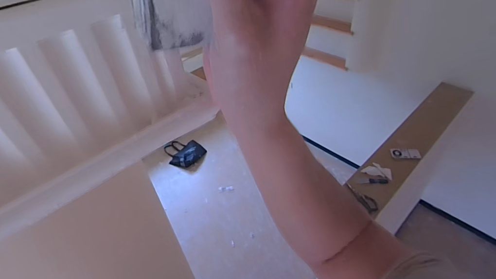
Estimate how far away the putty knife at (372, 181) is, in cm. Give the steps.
Edges: (356, 181), (388, 180)
True size across the line of sight ≈ 19.2 cm
Apparent size = √((388 - 356)² + (181 - 180)²) = 32 px
Focal length ≈ 290 px
Depth = focal length × true size / apparent size = 290 × 19.2 / 32 = 174.0 cm
